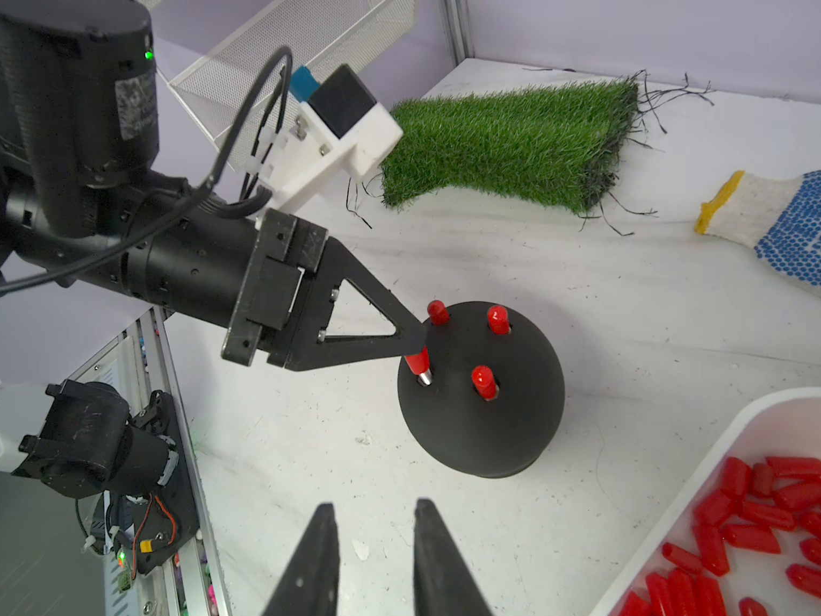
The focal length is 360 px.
Query: Please report the distance between the fingertips and the red cap at (438, 312).
Result: 16.3 centimeters
